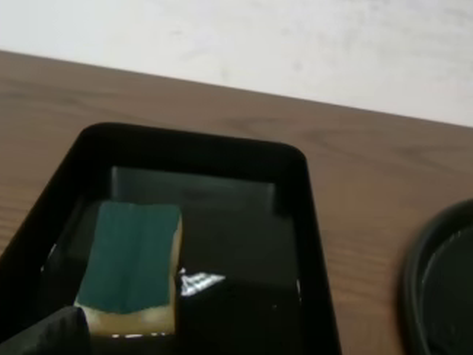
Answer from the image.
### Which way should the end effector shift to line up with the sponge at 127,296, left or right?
Left for the sponge at 127,296.

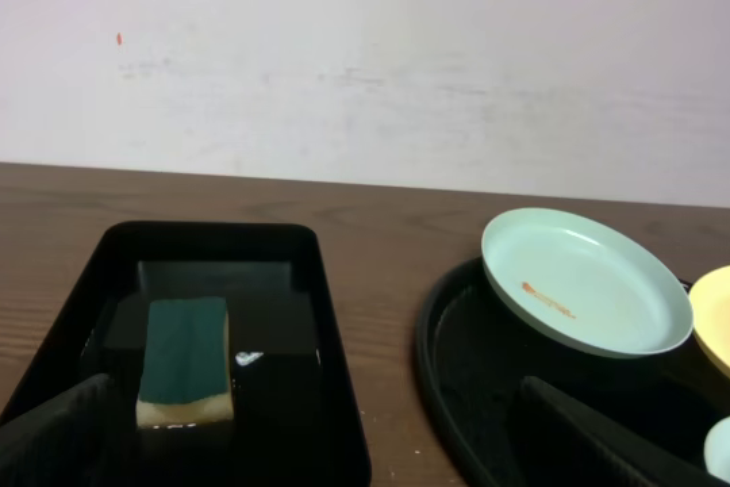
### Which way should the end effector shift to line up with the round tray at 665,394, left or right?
Right for the round tray at 665,394.

